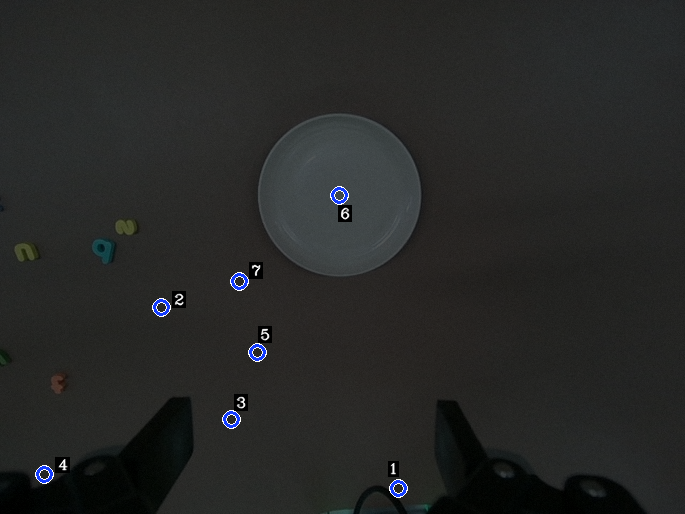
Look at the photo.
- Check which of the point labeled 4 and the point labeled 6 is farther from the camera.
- The point labeled 4
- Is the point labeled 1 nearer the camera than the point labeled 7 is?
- No
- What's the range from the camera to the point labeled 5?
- 59.0 cm
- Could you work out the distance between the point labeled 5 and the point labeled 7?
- 10.9 cm
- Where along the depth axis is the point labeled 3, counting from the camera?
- 62.1 cm
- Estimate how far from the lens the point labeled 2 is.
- 57.4 cm
